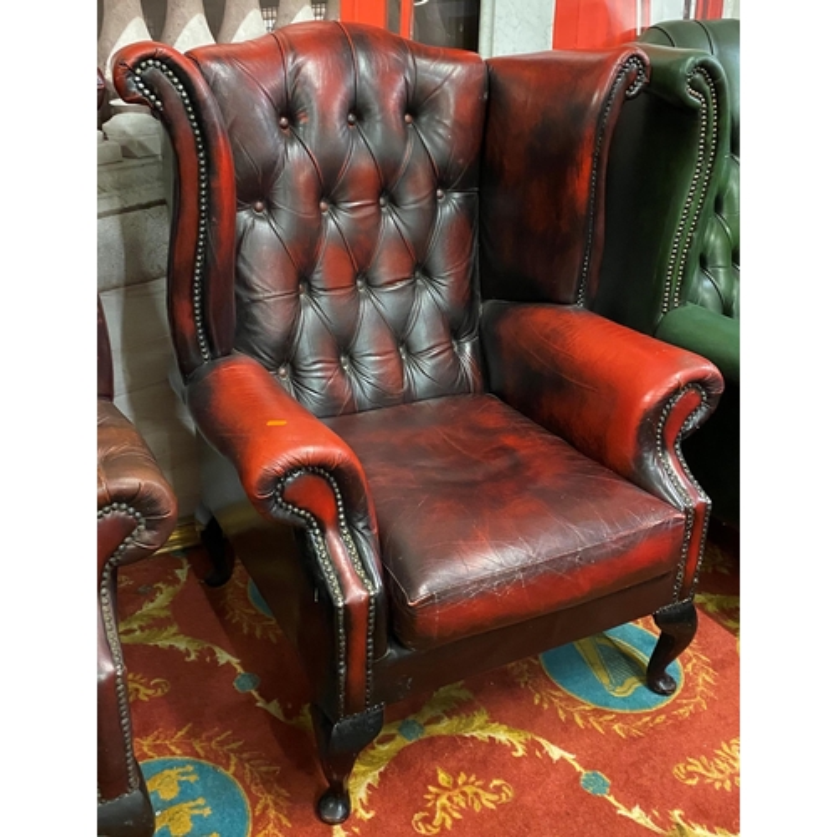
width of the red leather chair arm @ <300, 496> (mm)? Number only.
146

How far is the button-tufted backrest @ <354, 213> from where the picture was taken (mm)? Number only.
2177

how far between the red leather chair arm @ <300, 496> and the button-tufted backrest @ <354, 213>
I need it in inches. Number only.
24.7

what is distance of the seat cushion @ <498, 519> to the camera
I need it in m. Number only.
1.873

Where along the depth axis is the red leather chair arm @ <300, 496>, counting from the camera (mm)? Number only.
1725

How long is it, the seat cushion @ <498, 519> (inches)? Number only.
21.0

